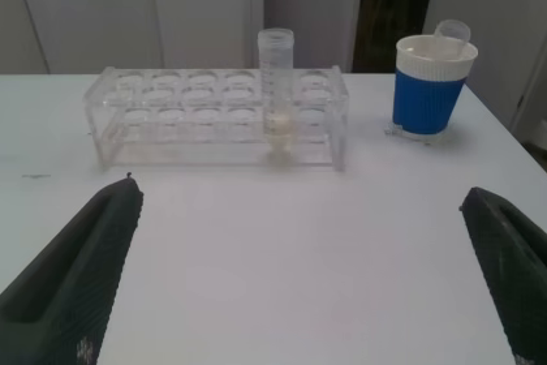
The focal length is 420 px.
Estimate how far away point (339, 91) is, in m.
0.388
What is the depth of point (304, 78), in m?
0.415
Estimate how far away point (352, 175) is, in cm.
40.6
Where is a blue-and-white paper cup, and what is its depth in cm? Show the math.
Location: (430, 78)
Edges: (396, 85), (460, 89)
Apparent size = sqrt((460 - 396)**2 + (89 - 85)**2) = 64 px
Actual size ~ 6.1 cm
Distance from the camera = focal length * actual size / apparent size = 420 * 6.1 / 64 = 40.0 cm
